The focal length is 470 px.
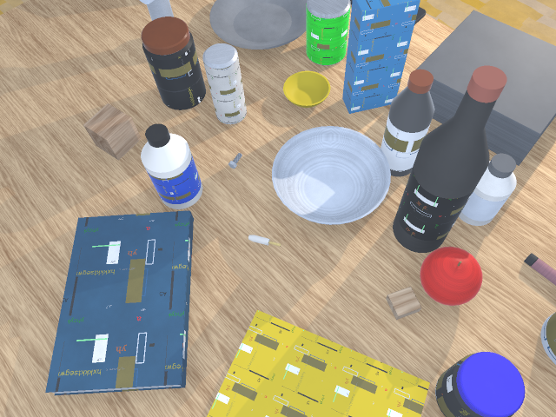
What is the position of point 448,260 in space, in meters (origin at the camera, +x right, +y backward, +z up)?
(0.214, -0.586, -0.065)

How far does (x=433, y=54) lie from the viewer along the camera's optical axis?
753 mm

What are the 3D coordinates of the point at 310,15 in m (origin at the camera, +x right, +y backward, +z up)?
(0.054, -0.781, 0.323)

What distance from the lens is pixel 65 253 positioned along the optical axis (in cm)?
69.4

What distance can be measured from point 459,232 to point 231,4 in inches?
24.67

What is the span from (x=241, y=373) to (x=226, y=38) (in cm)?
60.5

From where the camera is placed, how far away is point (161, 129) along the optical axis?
617 mm

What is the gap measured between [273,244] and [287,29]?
1.520 feet

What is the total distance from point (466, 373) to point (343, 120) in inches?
17.83

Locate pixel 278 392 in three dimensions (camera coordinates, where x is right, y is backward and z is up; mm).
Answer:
(0, -573, -225)

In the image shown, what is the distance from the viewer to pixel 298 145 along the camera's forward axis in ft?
2.40

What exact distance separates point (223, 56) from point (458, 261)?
0.44 meters

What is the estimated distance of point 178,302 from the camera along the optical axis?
2.038ft

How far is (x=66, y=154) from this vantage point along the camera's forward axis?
0.79m

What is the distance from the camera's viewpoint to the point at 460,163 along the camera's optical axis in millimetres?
492

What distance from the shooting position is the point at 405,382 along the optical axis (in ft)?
1.87

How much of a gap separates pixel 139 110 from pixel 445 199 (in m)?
0.55

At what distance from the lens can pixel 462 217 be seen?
0.69 meters
